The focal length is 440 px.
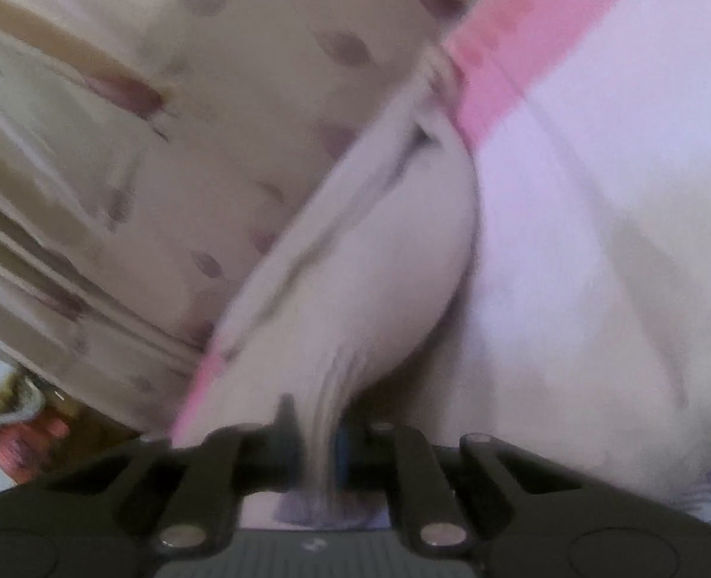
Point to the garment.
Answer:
[378,273]

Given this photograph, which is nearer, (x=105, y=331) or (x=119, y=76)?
(x=119, y=76)

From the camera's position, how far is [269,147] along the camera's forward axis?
0.660 meters

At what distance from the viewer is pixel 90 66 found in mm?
531

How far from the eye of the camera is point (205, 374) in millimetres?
750

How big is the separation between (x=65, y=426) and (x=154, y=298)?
61.4 centimetres

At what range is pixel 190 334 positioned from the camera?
2.963 ft

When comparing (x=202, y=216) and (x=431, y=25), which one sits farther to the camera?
(x=202, y=216)

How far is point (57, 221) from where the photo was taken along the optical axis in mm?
743

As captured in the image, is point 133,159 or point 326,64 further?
point 133,159

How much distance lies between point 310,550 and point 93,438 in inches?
50.03

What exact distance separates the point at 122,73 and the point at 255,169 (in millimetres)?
278

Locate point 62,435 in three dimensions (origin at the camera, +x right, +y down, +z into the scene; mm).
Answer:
(-854, 440, 1020)

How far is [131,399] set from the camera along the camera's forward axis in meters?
1.136

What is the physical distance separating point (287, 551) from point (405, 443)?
0.125 feet

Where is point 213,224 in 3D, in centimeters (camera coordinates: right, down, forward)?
(-26.1, -12.0, 76.7)

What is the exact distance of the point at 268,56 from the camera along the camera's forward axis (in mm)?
565

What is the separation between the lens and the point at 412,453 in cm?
8.0
